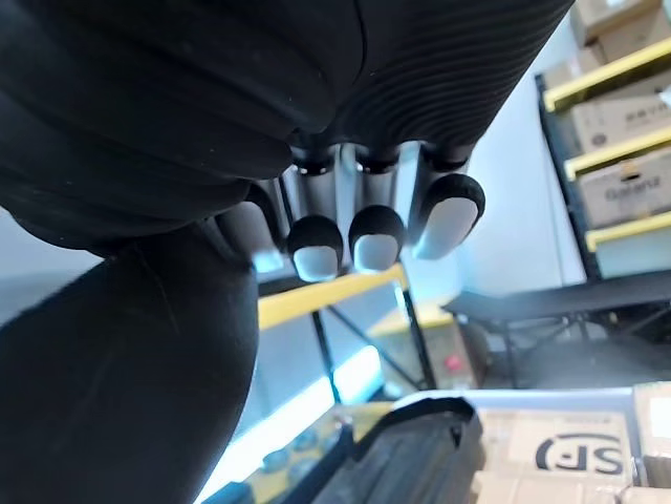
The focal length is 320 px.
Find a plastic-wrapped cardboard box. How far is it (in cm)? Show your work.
Pixel: (630, 189)
Endpoints: (622, 162), (639, 217)
Apparent size = sqrt((639 - 622)^2 + (217 - 162)^2) = 58 px
Real size ≈ 19.1 cm
Distance = focal length * real size / apparent size = 320 * 19.1 / 58 = 105.4 cm
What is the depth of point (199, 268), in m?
0.106
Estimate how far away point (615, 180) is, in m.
1.058
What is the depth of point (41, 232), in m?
0.072
